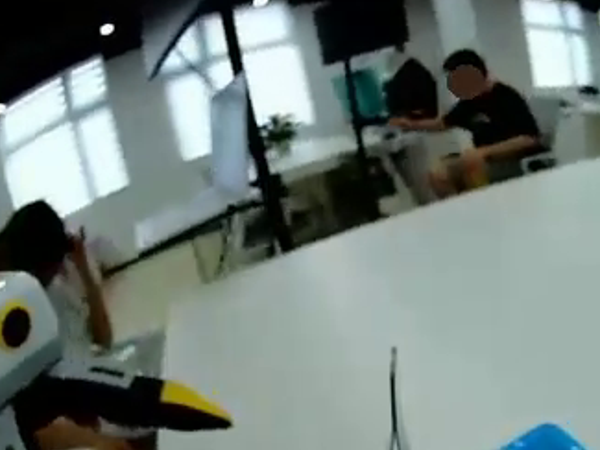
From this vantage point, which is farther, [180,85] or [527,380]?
[180,85]

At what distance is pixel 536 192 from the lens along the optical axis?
72.1cm

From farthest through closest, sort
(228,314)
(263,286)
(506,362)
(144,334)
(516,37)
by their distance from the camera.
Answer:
(516,37) > (144,334) > (263,286) > (228,314) > (506,362)

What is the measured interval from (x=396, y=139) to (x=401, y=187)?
0.35 metres

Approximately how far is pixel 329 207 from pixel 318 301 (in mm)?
2274

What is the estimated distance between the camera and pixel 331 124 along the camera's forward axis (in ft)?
13.27

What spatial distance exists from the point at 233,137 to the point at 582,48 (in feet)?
18.23

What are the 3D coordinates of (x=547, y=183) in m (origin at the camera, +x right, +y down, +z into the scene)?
(0.551, -0.111, 0.757)

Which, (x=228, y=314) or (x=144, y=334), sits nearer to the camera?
(x=228, y=314)

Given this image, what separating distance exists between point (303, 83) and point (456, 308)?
3.85 m

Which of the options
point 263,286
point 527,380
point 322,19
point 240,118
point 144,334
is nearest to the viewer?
point 527,380

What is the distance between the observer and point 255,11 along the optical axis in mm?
3687

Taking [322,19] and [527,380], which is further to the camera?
[322,19]

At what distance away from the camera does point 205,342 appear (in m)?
0.50

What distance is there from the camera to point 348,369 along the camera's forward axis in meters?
0.37

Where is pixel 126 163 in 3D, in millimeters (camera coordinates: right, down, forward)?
(-1836, -674, 3781)

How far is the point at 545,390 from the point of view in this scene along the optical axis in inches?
9.85

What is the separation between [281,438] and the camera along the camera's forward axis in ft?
0.99

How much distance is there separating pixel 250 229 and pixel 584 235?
6.016 feet

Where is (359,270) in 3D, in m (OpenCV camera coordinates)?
(0.090, 0.069, 0.588)

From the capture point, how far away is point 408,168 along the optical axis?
7.441 feet

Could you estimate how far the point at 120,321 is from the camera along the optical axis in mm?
2634

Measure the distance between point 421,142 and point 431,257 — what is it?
5.813 ft
